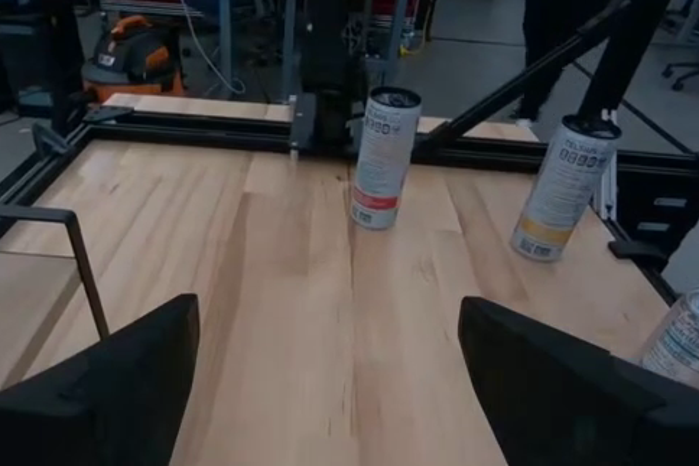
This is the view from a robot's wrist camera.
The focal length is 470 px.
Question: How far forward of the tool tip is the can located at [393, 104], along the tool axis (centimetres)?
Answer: 40.1 centimetres

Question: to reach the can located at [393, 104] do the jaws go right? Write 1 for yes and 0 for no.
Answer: 1

